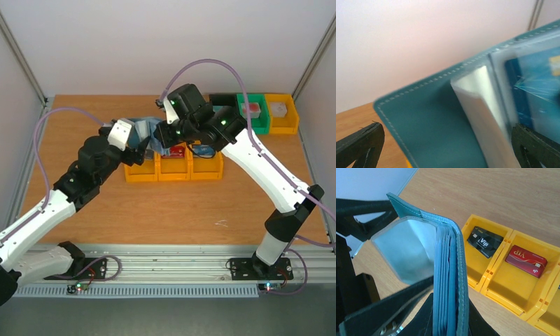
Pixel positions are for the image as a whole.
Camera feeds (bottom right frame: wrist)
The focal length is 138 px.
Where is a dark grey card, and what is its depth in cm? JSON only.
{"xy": [484, 242], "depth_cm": 39.3}
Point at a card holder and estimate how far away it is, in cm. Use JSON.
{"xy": [451, 273], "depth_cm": 7.5}
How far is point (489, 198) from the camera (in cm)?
47.0
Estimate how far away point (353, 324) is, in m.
0.090
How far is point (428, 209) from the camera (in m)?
0.535
